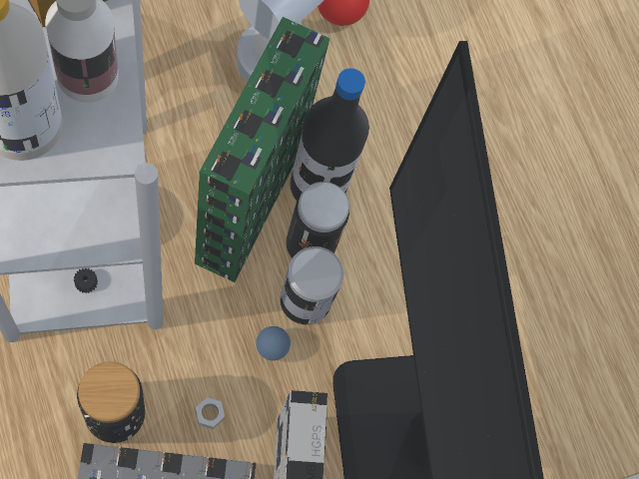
Based on this photo, what's the distance between the nut at (210, 422) and the ball at (273, 343) (m)? Tell me briefly. Answer: Best guess: 0.12 meters.
How much is the distance from the gear at (88, 277) to pixel (348, 457) (m)? Tell me briefly. Answer: That's roughly 0.39 meters.
Could you estimate how far the ball at (273, 343) is from the camera (m)? Tell me briefly. Answer: Its depth is about 1.39 meters.
Calculate the distance from pixel (46, 277) to the jar at (111, 401). (in m) Tell me briefly. Answer: approx 0.24 meters
